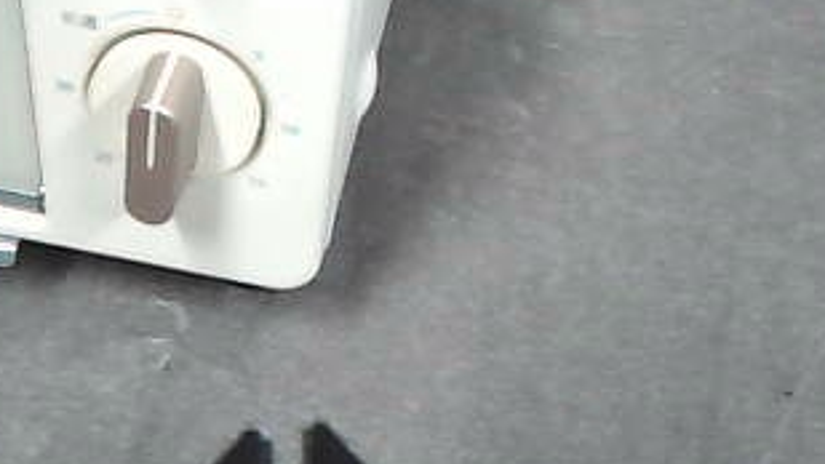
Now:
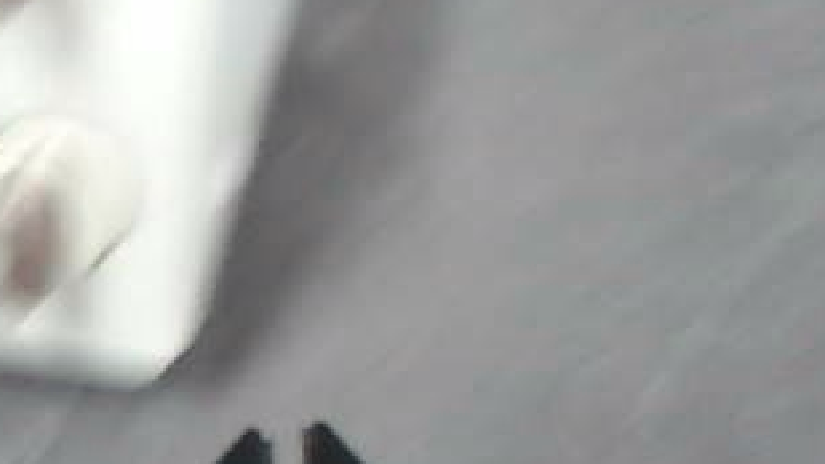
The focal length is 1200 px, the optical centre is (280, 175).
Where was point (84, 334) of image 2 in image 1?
[205, 250]
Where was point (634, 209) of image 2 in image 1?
[797, 141]
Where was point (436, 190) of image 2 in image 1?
[578, 112]
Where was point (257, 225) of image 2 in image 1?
[385, 143]
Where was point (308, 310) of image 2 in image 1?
[441, 237]
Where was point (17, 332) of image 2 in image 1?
[133, 246]
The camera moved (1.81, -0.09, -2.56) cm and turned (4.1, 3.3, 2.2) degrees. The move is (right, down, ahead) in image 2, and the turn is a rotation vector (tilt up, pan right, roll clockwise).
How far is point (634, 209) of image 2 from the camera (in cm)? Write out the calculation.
In image 1: (797, 141)
Lens distortion: small
With the camera's turn undone = (797, 141) rotated by (-4.1, -3.3, -2.2) degrees = (717, 209)
Disparity in x = 717 - 634 = 83 px
Pixels from centre = 717 - 280 = 437 px
Depth = (focal length × move right - pixels from centre × move ahead) / disparity = (1200 × 1.81 - 437 × (-2.56)) / 83 = (2172 - (-1118.72)) / 83 = 3290.72 / 83 = 39.6 cm
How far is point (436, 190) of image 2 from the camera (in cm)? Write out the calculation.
In image 1: (578, 112)
Lens distortion: small
With the camera's turn undone = (578, 112) rotated by (-4.1, -3.3, -2.2) degrees = (504, 188)
Disparity in x = 504 - 436 = 68 px
Pixels from centre = 504 - 280 = 224 px
Depth = (focal length × move right - pixels from centre × move ahead) / disparity = (1200 × 1.81 - 224 × (-2.56)) / 68 = (2172 - (-573.44)) / 68 = 2745.44 / 68 = 40.4 cm
